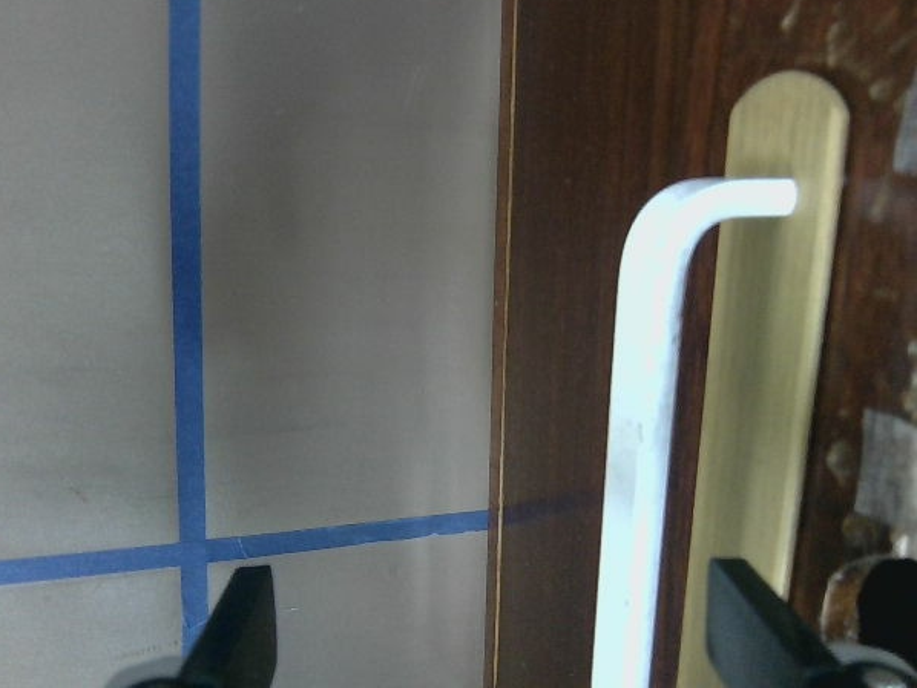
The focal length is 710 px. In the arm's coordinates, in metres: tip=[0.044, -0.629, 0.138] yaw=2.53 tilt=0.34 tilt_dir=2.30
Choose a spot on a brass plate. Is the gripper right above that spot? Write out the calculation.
Brass plate: at (773, 412)
Spot straight below the gripper: (350, 404)
Gap right in the image ≈ 0.056 m
Gap up in the image ≈ 0.038 m
Image right, in the arm's axes = (cos(yaw), sin(yaw)) = (cos(2.53), sin(2.53)) = (-0.819, 0.574)
Image up, in the arm's axes = (-sin(yaw), cos(yaw)) = (-0.574, -0.819)
Move = gap right × image right + gap up × image up = 0.056 × (-0.819, 0.574) + 0.038 × (-0.574, -0.819) = (-0.068, 0.001) m
New position = tip + move = (0.044, -0.629) + (-0.068, 0.001) = (-0.024, -0.628) m
Length of the move = √((-0.068)² + 0.001²) = 0.068 m
Lined up (within 0.02 m)? 0.068 ≥ 0.02, so no
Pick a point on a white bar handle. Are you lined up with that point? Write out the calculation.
White bar handle: at (644, 457)
Spot straight below the gripper: (350, 404)
Gap right in the image ≈ 0.028 m
Gap up in the image ≈ 0.032 m (measured parallel to the ground, though from here the point appears below the landing spot)
Image right, in the arm's axes = (cos(yaw), sin(yaw)) = (cos(2.53), sin(2.53)) = (-0.819, 0.574)
Image up, in the arm's axes = (-sin(yaw), cos(yaw)) = (-0.574, -0.819)
Move = gap right × image right + gap up × image up = 0.028 × (-0.819, 0.574) + 0.032 × (-0.574, -0.819) = (-0.041, -0.010) m
New position = tip + move = (0.044, -0.629) + (-0.041, -0.010) = (0.003, -0.639) m
Length of the move = √((-0.041)² + (-0.010)²) = 0.042 m
Lined up (within 0.02 m)? 0.042 ≥ 0.02, so no
